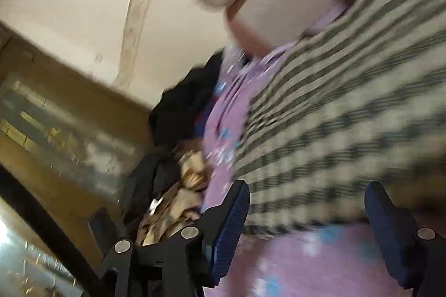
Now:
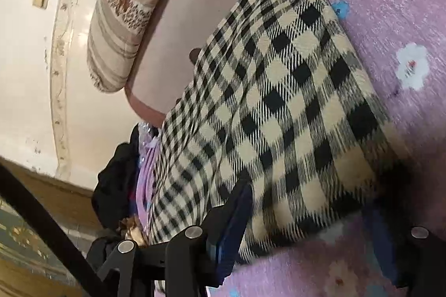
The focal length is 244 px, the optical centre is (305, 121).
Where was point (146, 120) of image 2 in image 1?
[242, 45]
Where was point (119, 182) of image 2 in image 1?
[186, 103]
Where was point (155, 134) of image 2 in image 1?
[248, 62]
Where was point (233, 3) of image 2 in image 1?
out of view
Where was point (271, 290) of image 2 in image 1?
hidden
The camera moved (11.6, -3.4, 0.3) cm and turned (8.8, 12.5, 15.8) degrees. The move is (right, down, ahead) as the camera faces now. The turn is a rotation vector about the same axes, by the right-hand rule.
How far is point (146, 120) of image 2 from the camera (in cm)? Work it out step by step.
Match in image 1: (242, 45)
Lens distortion: too large to triangulate
Depth by eye ≈ 60.2 cm
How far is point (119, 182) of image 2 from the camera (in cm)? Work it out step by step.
Match in image 1: (186, 103)
Lens distortion: too large to triangulate
Depth by eye ≈ 69.6 cm
